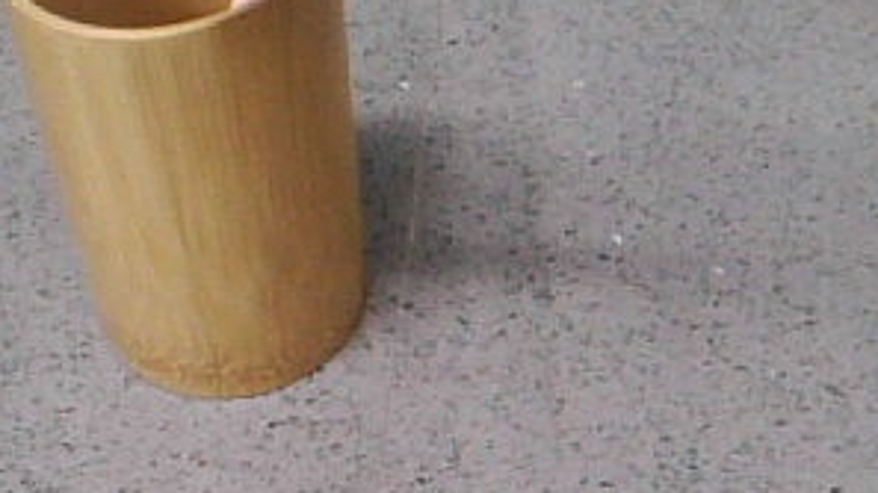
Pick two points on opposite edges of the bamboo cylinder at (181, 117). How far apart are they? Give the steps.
Actual size ≈ 7.4 cm
Endpoints: (53, 158), (347, 66)
Size in pixels = √((347 - 53)² + (158 - 66)²) = 308 px
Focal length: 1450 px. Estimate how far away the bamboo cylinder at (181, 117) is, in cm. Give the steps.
Distance from the camera = focal length × actual size / size in pixels = 1450 × 7.4 / 308 = 34.8 cm
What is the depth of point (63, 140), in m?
0.344
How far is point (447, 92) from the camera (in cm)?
49.1
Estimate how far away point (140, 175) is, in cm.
33.9
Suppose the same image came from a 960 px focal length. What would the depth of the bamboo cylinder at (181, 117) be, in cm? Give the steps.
Distance from the camera = focal length × actual size / size in pixels = 960 × 7.4 / 308 = 23.1 cm
